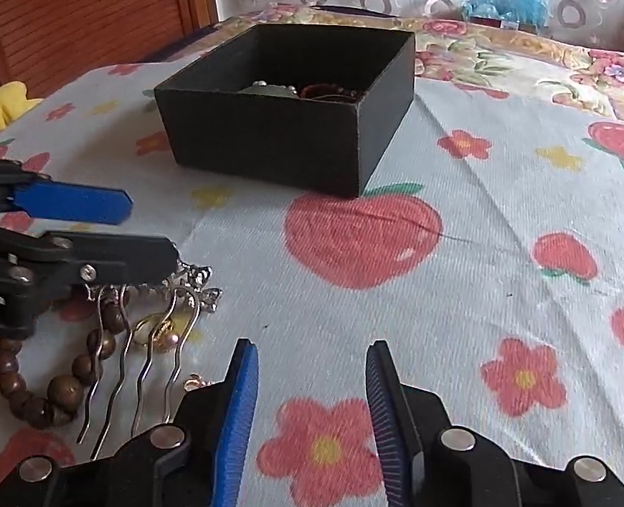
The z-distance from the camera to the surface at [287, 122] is two hundred eighteen millimetres.
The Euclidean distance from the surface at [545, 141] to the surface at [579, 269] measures one hundred twenty-one millimetres.
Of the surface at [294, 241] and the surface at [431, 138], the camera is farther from the surface at [431, 138].
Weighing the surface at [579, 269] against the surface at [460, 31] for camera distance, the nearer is the surface at [579, 269].
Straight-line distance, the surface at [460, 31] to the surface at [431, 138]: one thousand one hundred sixty-eight millimetres.
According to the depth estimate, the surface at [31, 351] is one hundred seventy-nine millimetres from the camera.
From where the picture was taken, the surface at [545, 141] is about two hundred sixty-nine millimetres away.
